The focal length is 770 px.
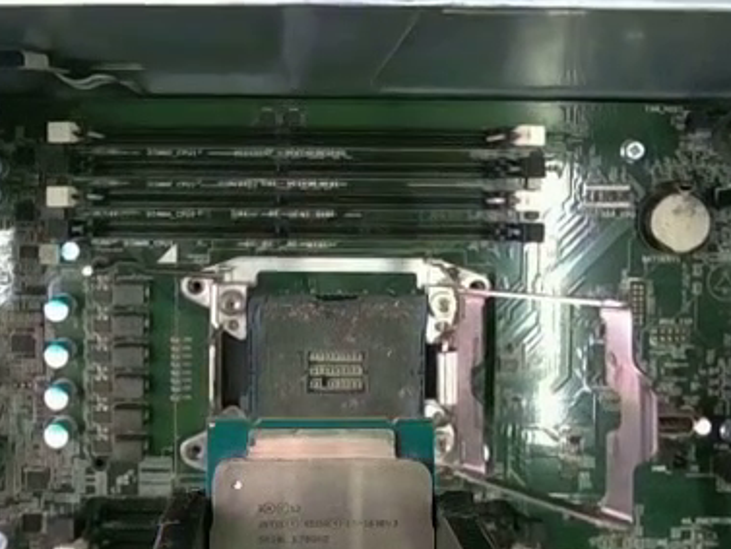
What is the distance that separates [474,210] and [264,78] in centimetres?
8.2

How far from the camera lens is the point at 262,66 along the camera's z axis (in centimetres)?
21.2

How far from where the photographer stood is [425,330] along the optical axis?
0.261m

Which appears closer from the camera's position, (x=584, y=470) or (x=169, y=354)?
(x=169, y=354)

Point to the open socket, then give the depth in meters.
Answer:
[328,357], 0.259 meters

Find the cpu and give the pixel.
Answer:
(320, 528)

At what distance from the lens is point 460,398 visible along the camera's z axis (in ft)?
0.850

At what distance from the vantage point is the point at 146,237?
251mm

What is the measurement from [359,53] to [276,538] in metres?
0.117

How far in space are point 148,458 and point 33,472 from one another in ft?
0.127

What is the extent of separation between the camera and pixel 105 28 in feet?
0.546

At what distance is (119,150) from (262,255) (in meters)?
0.059

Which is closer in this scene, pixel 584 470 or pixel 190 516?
pixel 190 516

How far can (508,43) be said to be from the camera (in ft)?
0.601

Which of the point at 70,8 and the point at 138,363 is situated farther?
the point at 138,363

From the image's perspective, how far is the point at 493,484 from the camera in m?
0.271

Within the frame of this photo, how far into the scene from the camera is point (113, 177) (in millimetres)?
245

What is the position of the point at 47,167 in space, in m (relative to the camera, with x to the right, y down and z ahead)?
(-0.100, -0.033, 0.231)

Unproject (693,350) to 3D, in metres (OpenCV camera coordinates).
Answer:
(0.110, 0.025, 0.277)
